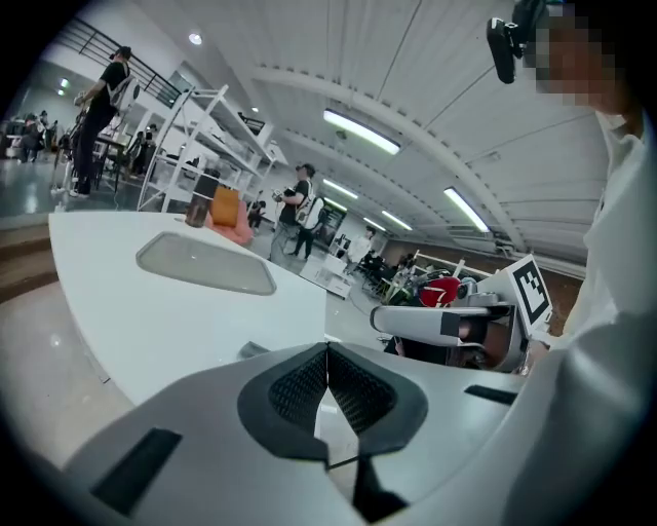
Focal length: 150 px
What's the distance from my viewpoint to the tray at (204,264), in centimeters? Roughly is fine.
About 35 centimeters

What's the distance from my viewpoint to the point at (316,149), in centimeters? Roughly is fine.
About 327 centimeters

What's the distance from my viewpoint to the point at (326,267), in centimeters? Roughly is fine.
About 282 centimeters

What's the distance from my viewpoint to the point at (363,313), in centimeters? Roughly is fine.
About 271 centimeters

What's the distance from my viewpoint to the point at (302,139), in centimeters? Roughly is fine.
About 319 centimeters

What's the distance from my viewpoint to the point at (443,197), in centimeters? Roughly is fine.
About 272 centimeters

